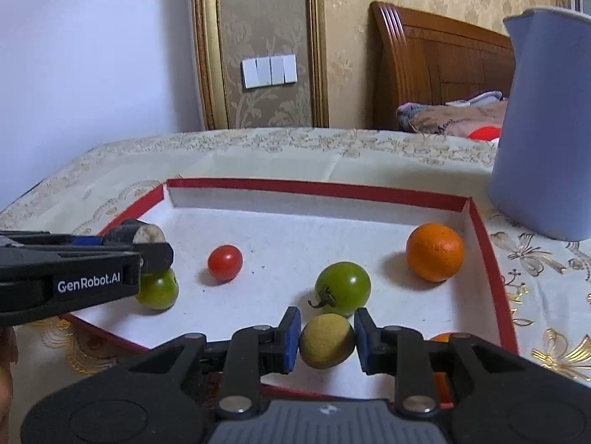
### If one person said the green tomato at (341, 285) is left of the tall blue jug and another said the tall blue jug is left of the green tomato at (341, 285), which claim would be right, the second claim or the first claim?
The first claim.

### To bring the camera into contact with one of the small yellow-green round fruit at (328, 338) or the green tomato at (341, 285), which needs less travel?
The small yellow-green round fruit.

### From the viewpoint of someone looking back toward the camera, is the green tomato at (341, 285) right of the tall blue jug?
Yes.

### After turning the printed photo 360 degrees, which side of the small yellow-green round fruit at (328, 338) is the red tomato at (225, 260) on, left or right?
Left.

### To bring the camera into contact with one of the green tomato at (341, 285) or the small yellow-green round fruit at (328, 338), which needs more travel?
The green tomato.

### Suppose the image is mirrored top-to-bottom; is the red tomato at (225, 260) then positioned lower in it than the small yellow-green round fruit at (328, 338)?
Yes.

